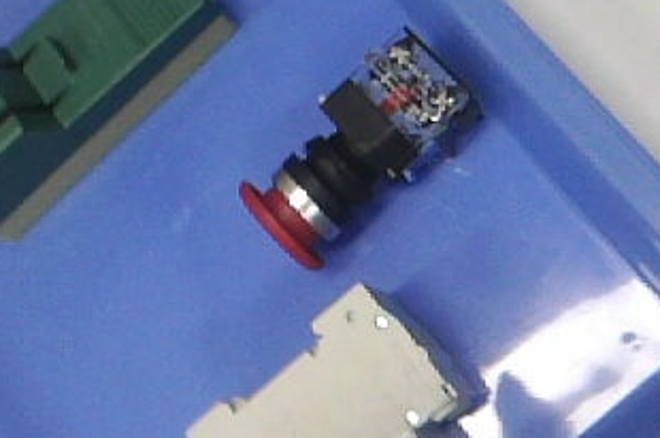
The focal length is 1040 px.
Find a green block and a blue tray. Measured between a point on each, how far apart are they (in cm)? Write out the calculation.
Green block: pixel (24, 115), depth ≈ 35.0 cm
Blue tray: pixel (543, 249), depth ≈ 32.4 cm
Gap in the image plane ≈ 17.3 cm
Depth gap = 35.0 − 32.4 = 2.6 cm
Straight-line distance = √(gap in the image plane² + depth gap²) = √(17.3² + 2.6²) = 17.5 cm
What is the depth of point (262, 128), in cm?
36.6
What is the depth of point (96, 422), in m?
0.365
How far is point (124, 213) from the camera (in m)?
0.377
